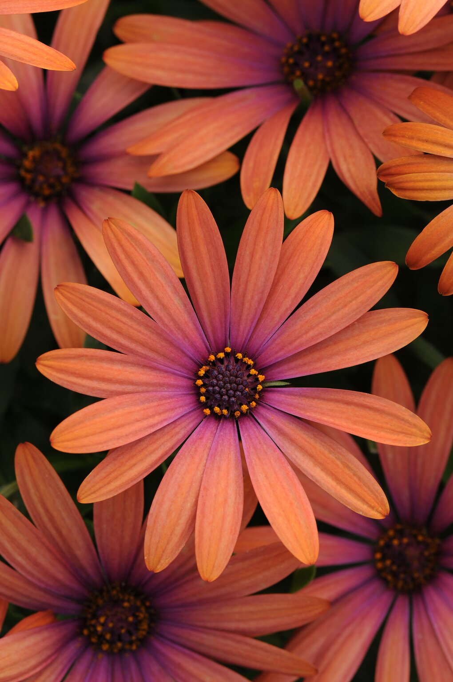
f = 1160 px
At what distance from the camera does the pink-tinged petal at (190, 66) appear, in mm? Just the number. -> 216
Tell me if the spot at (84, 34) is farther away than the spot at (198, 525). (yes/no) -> yes
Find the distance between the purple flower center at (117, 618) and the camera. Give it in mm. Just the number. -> 209
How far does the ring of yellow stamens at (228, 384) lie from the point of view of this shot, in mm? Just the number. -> 199
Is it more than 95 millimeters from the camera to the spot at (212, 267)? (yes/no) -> yes
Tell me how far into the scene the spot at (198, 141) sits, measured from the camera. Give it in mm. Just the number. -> 208
